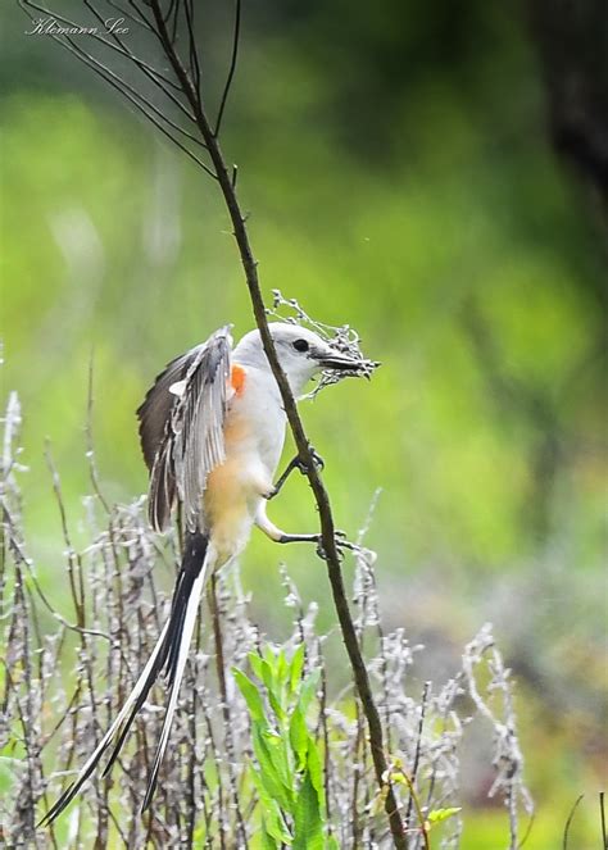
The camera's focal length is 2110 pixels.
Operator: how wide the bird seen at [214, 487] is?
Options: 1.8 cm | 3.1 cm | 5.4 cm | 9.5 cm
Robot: 9.5 cm
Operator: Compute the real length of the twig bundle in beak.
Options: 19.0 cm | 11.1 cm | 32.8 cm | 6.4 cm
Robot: 6.4 cm
